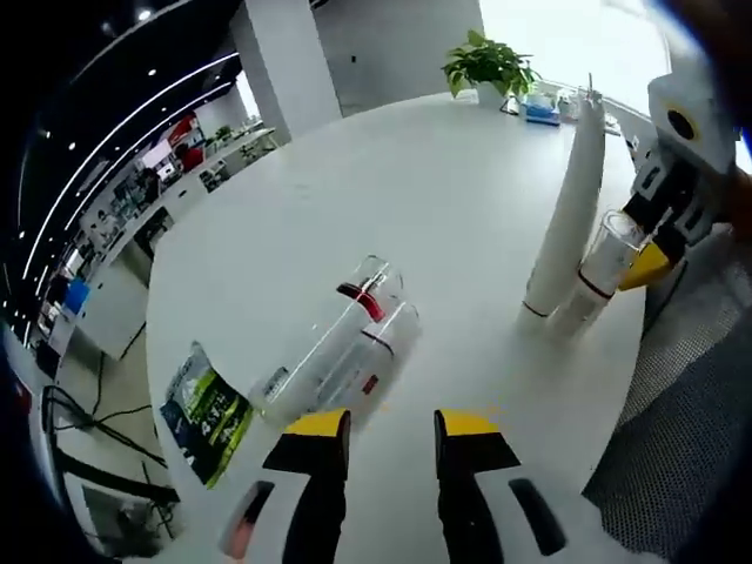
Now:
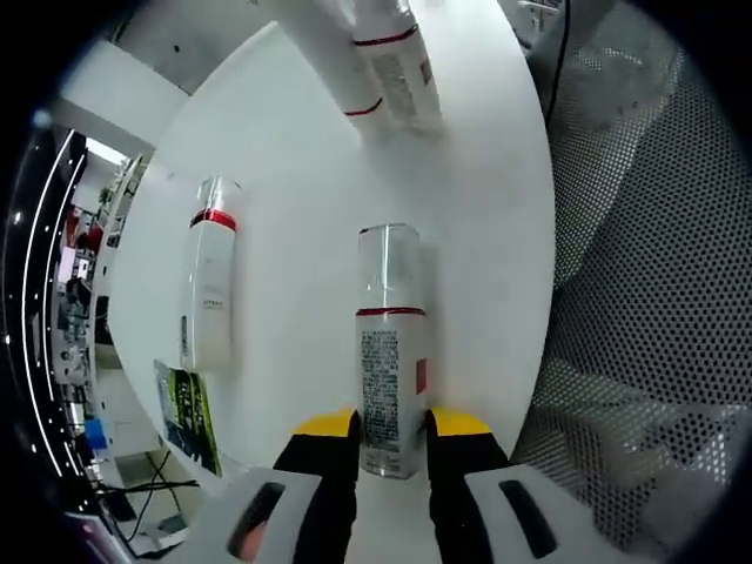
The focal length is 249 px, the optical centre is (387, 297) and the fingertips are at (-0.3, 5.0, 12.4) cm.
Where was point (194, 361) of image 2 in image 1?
[267, 409]
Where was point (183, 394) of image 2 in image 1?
[216, 402]
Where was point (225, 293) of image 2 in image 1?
[333, 373]
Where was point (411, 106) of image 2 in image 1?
[572, 333]
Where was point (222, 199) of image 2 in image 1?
[380, 286]
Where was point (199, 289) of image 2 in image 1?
[316, 360]
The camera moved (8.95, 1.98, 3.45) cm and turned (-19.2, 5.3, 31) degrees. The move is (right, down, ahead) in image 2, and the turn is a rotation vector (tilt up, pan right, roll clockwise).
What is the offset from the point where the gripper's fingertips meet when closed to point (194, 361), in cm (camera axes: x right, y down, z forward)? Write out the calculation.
Match in image 1: (267, 409)
Lens distortion: too large to triangulate
Depth by eye: about 13.7 cm
Right of the camera: about -14.2 cm
Down from the camera: about 4.7 cm
Offset = (right, down, depth) - fingertips = (-14.2, 4.7, 13.7) - (-0.3, 5.0, 12.4) = (-13.9, -0.3, 1.3) cm
Is that point where the fingertips would close? no
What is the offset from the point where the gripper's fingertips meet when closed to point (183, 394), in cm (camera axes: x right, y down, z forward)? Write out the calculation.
Match in image 1: (216, 402)
Lens distortion: too large to triangulate
Depth by eye: about 18.8 cm
Right of the camera: about -22.4 cm
Down from the camera: about 10.7 cm
Offset = (right, down, depth) - fingertips = (-22.4, 10.7, 18.8) - (-0.3, 5.0, 12.4) = (-22.1, 5.7, 6.4) cm
Is that point where the fingertips would close? no
